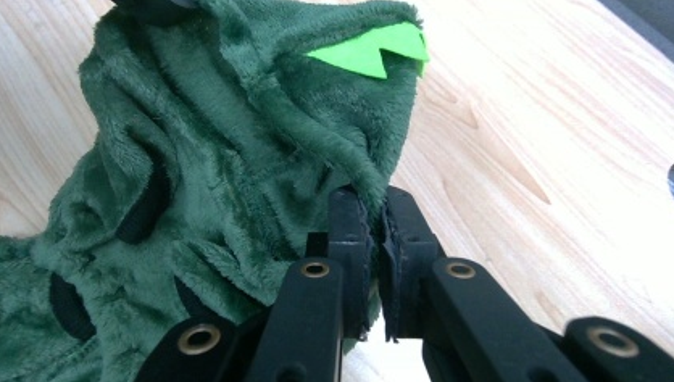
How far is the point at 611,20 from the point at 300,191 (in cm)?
34.8

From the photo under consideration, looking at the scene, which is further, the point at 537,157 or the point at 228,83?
the point at 537,157

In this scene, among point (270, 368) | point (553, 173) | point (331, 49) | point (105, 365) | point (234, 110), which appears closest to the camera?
point (270, 368)

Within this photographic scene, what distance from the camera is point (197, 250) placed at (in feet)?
0.421

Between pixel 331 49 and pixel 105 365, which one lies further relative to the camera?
pixel 105 365

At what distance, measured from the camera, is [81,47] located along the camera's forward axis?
0.252 meters

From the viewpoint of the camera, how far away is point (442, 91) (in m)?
0.264

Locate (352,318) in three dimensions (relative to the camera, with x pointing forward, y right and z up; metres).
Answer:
(0.079, 0.003, -0.029)

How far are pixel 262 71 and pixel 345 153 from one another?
0.111ft

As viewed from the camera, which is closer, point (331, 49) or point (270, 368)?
point (270, 368)

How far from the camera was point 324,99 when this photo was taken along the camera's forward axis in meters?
0.102

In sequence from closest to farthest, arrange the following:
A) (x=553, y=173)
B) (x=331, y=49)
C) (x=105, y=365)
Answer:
(x=331, y=49), (x=105, y=365), (x=553, y=173)

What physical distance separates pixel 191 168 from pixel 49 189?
15.2 cm

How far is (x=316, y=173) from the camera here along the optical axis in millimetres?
120

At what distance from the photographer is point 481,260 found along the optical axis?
0.726 feet

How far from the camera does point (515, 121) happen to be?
0.260 metres

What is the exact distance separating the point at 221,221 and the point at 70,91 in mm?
203

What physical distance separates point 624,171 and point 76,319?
354 millimetres

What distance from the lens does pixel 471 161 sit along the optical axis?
245 mm

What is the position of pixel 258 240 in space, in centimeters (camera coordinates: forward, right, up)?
(11.8, -2.6, -1.7)

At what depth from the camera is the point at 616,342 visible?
2.09 inches

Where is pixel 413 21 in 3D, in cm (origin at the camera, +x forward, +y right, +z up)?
(10.1, 2.2, 4.9)

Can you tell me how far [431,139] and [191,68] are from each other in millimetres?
173
